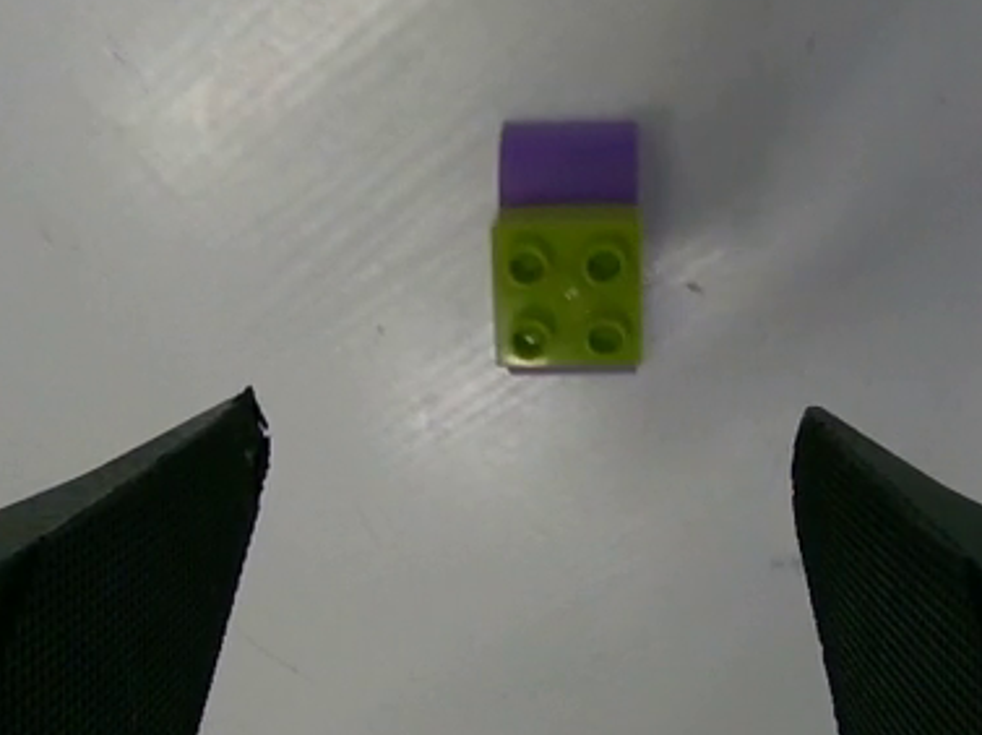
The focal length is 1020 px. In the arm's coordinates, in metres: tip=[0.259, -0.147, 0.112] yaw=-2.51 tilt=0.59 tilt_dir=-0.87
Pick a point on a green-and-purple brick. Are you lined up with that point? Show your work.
Green-and-purple brick: at (566, 248)
Where the gripper would land: (550, 288)
Offset right in the image ≈ 0.003 m
Offset up in the image ≈ 0.008 m
Image right, in the arm's axes = (cos(yaw), sin(yaw)) = (cos(-2.51), sin(-2.51)) = (-0.807, -0.590)
Image up, in the arm's axes = (-sin(yaw), cos(yaw)) = (0.590, -0.807)
Move = offset right × image right + offset up × image up = 0.003 × (-0.807, -0.590) + 0.008 × (0.590, -0.807) = (0.002, -0.008) m
Goal = tip + move = (0.259, -0.147) + (0.002, -0.008) = (0.261, -0.155) m
Distance to move = √(0.002² + (-0.008)²) = 0.008 m
Lined up (within 0.02 m)? 0.008 < 0.02, so yes
